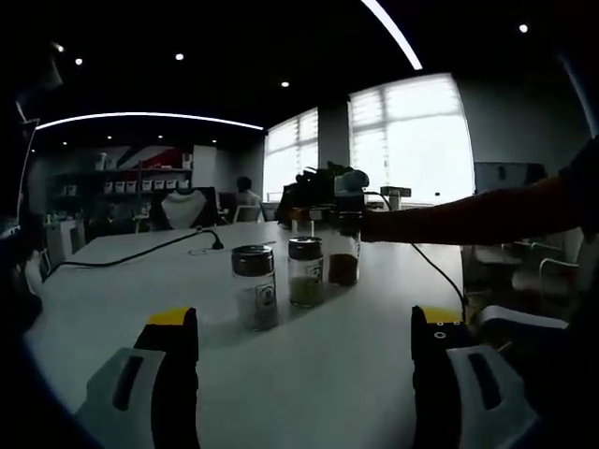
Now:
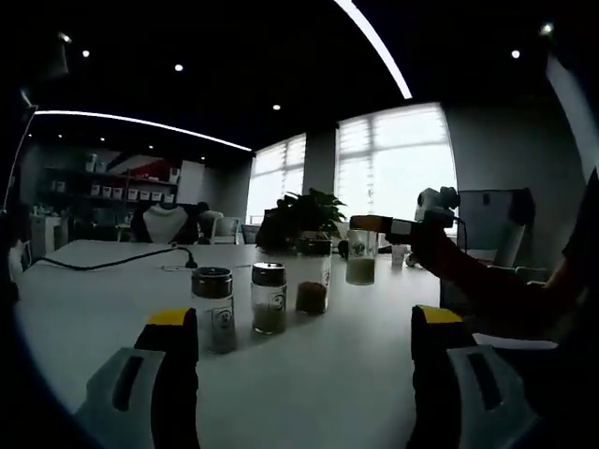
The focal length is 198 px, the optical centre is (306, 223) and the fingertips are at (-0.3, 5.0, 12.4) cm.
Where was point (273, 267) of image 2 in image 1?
[310, 240]
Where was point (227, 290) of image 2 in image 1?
[269, 266]
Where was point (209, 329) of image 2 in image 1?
[251, 307]
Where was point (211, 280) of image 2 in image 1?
[253, 258]
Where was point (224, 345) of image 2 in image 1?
[266, 322]
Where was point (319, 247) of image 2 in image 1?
[349, 219]
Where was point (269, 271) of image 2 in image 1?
[305, 245]
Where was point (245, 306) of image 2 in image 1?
[282, 281]
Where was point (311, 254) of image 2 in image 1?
[341, 227]
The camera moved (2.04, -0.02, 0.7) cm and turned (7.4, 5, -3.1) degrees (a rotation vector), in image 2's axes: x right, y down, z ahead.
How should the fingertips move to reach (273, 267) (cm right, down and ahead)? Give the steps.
In image 1: (310, 240)
Lens distortion: small
Without the rotation = (310, 240) rotated by (-7.4, -5, 3.1) degrees = (291, 266)
Disparity in x = 291 − 273 = 18 px
Pixels from centre = 291 − 306 = -15 px
Depth = (focal length × move right − pixels from centre × move ahead) ÷ disparity = (198 × 2.04 − (-15) × 0.7) ÷ 18 = (403.92 − (-10.5)) ÷ 18 = 414.42 ÷ 18 = 23.0 cm
Right of the camera = (x − centre x) × depth ÷ focal length = (273 − 306) × 23.0 ÷ 198 = -3.8 cm
Down from the camera = (y − centre y) × depth ÷ focal length = (267 − 223) × 23.0 ÷ 198 = 5.1 cm
From the fingertips = (right, down, depth) − fingertips = (-3.8, 5.1, 23.0) − (-0.3, 5.0, 12.4) = (-3.5, 0.1, 10.6) cm
If I closed now, would that point be between the fingertips? no
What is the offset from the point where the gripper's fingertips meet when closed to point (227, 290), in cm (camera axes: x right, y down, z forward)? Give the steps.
In image 1: (269, 266)
Lens distortion: too large to triangulate
Estimated depth ≈ 17.4 cm
Right of the camera ≈ -7.6 cm
Down from the camera ≈ 6.5 cm
From the fingertips = (right, down, depth) − fingertips = (-7.6, 6.5, 17.4) − (-0.3, 5.0, 12.4) = (-7.3, 1.5, 5.0) cm
If I closed now, would that point be between the fingertips? no
